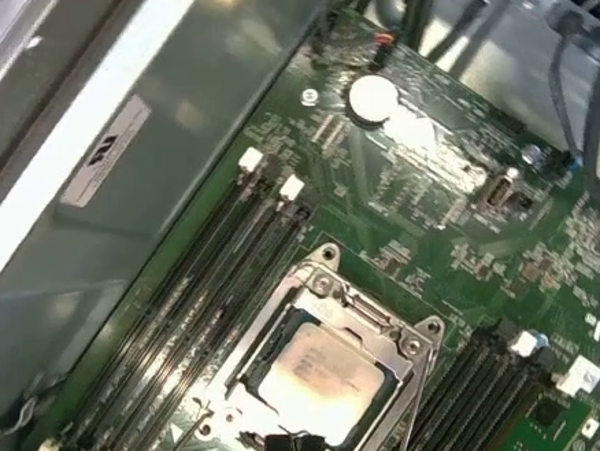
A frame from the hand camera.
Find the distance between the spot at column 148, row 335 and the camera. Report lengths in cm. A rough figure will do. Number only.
23
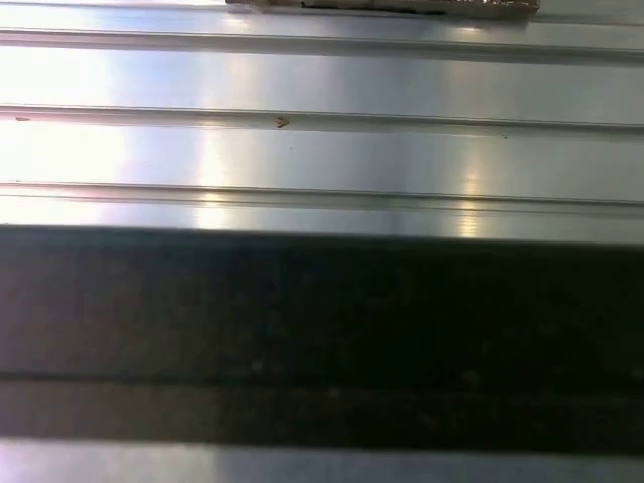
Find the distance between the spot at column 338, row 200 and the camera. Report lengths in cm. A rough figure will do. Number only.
20
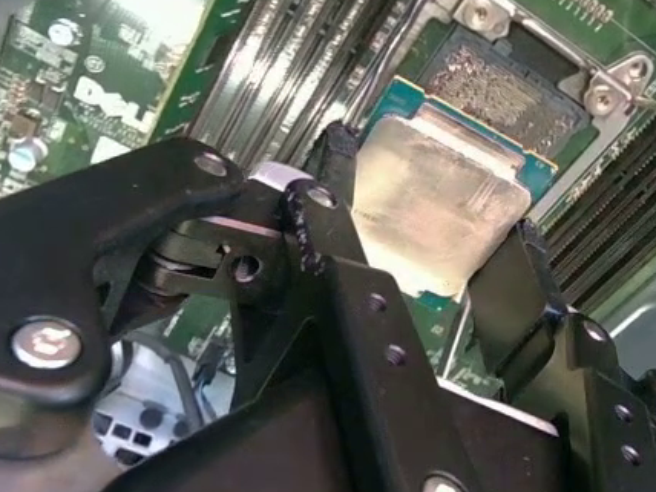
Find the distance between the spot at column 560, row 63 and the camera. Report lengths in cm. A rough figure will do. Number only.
17
